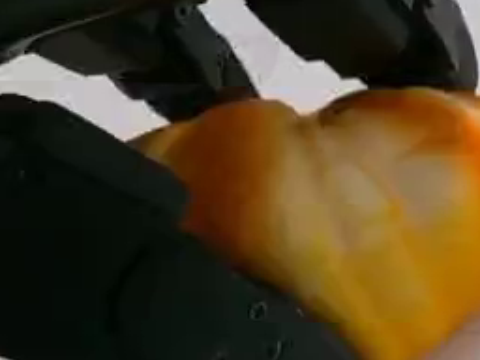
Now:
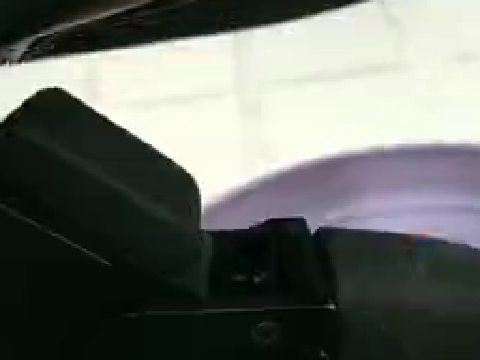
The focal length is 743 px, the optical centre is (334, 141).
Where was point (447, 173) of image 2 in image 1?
out of view
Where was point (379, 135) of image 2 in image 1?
out of view
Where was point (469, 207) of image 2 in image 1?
out of view
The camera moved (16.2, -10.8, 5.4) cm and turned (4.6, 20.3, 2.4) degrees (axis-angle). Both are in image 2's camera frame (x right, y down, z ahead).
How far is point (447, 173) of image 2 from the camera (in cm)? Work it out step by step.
Same point in image 1: out of view, so can't triangulate
Depth ~ 27.5 cm
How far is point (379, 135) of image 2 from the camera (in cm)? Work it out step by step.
Same point in image 1: out of view, so can't triangulate
Depth ~ 34.3 cm
